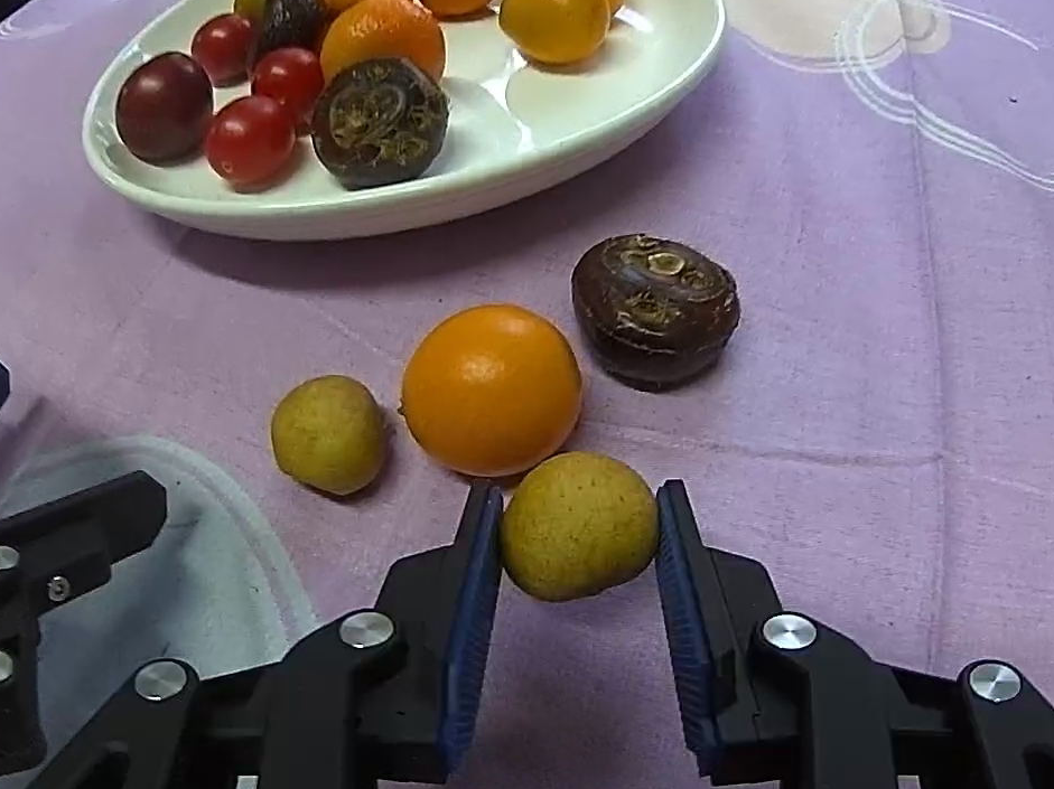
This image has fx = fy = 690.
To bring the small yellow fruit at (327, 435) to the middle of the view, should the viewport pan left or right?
Left.
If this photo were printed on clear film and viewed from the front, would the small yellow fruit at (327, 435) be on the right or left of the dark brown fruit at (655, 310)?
Left.
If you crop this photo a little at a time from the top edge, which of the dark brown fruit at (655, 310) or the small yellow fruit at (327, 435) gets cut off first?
The dark brown fruit.
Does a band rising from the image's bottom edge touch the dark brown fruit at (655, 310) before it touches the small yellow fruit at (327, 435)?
No.
